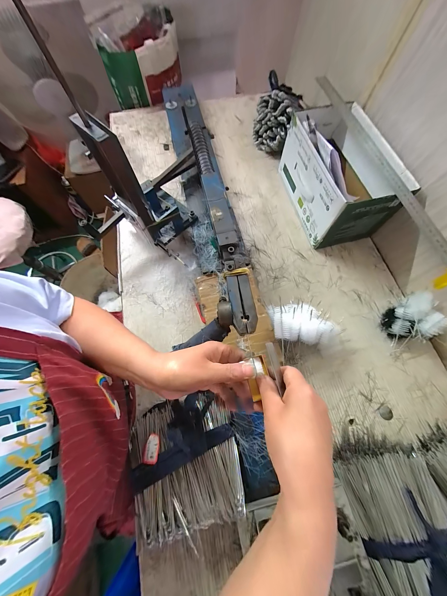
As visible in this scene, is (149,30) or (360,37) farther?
(149,30)

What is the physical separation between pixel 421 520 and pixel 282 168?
2.286 feet

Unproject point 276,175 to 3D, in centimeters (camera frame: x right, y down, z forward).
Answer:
(15.3, -35.3, 59.4)

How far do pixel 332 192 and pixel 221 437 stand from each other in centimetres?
47.0

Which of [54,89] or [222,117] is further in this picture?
[54,89]

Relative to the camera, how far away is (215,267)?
41.8 centimetres

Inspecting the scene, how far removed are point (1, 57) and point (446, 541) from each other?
1.678m

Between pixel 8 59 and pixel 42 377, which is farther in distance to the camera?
pixel 8 59

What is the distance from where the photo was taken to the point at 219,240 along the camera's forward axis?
0.323m

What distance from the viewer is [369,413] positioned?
0.371 meters

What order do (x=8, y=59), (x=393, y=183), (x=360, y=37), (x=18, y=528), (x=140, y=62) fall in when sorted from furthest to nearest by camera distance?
(x=8, y=59) → (x=140, y=62) → (x=360, y=37) → (x=393, y=183) → (x=18, y=528)

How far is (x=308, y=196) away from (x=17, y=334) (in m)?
0.533

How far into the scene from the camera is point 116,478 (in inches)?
10.39

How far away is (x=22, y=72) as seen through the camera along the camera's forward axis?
79.8 centimetres

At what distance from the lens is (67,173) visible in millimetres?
1119

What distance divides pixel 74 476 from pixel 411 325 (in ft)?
1.780

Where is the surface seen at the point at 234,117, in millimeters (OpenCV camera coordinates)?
(36, -567, 646)

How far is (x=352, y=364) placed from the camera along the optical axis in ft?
1.328

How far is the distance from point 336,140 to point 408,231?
0.286 m

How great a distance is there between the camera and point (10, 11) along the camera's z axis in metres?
0.641

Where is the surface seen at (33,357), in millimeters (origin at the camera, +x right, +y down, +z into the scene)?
(-177, 56, 192)

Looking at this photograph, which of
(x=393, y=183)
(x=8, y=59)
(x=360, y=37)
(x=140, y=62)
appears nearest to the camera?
(x=393, y=183)

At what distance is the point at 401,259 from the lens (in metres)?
0.444
